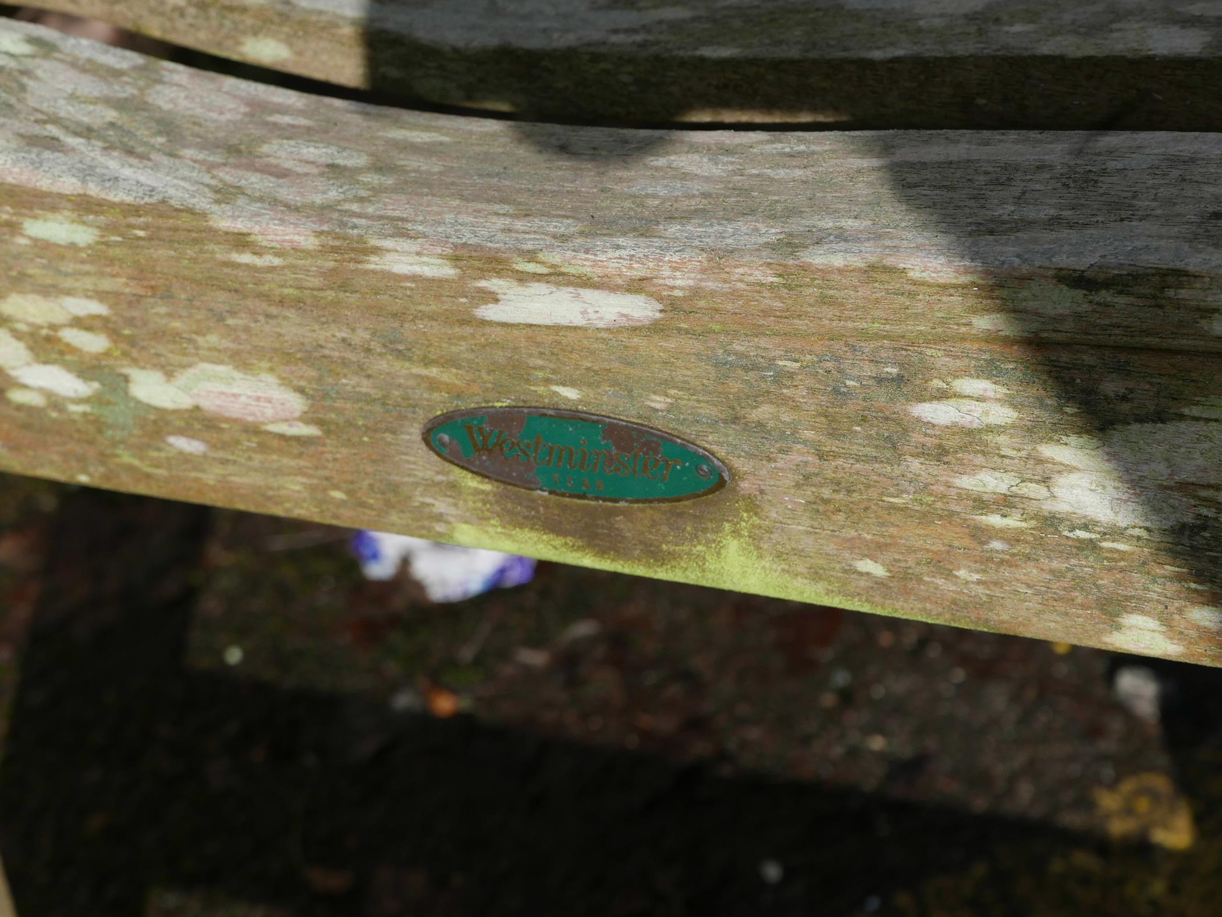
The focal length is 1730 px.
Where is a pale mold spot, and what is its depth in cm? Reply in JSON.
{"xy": [566, 304], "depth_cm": 26.4}
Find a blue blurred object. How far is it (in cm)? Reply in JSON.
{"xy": [440, 564], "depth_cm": 66.2}
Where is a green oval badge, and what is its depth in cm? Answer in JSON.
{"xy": [576, 454], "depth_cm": 28.5}
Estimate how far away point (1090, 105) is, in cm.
27.6
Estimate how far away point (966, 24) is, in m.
0.28
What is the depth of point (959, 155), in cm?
26.4
